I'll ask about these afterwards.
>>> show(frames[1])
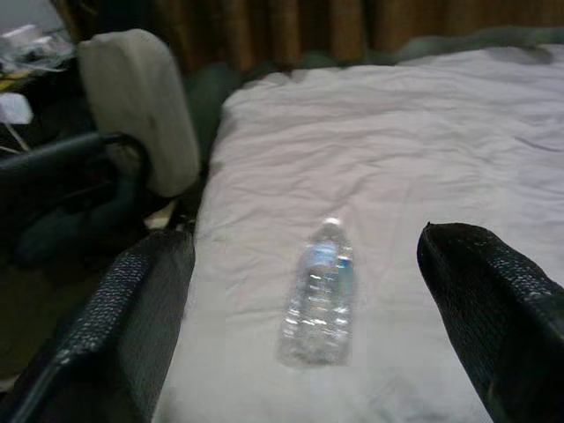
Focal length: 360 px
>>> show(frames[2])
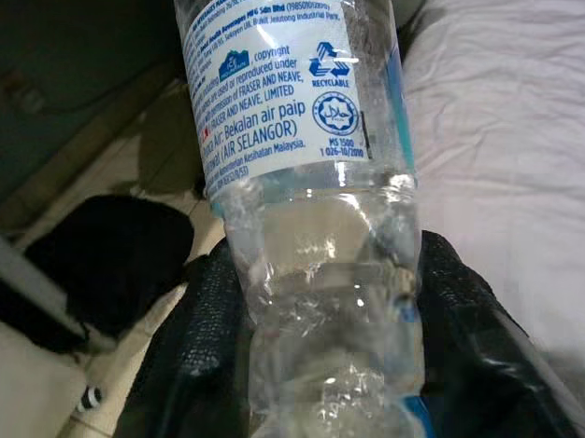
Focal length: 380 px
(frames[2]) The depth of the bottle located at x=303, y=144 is 0.07 m.
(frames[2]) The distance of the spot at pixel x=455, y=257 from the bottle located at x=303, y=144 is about 0.04 m.
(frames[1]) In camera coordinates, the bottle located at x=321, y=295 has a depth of 0.44 m.
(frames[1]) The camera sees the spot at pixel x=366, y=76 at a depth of 0.97 m.
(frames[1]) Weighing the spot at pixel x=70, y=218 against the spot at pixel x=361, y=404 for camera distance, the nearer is the spot at pixel x=361, y=404.
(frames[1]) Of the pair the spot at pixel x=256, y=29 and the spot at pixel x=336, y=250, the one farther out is the spot at pixel x=256, y=29.
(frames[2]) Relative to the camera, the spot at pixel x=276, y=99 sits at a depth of 0.07 m.
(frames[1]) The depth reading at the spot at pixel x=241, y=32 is 0.93 m.
